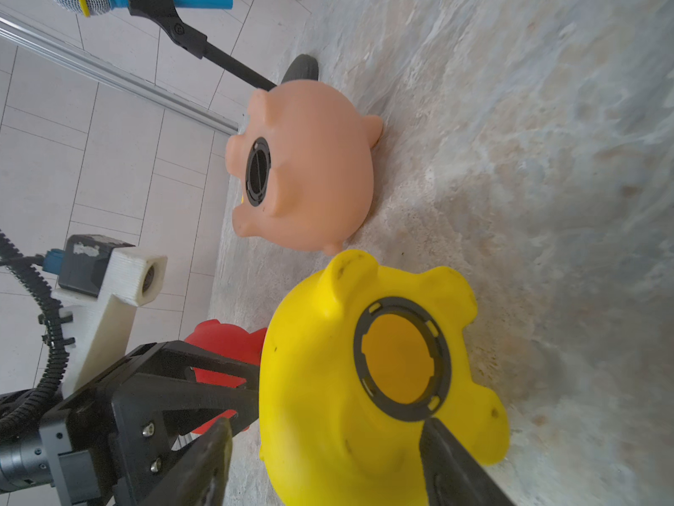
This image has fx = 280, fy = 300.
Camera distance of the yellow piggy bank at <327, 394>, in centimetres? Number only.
10.0
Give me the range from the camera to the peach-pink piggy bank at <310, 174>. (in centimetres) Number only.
18.3
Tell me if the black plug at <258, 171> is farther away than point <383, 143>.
No.
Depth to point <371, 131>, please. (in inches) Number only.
9.3
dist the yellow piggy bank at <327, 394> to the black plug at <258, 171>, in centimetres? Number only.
15.9
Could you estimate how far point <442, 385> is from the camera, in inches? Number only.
4.5
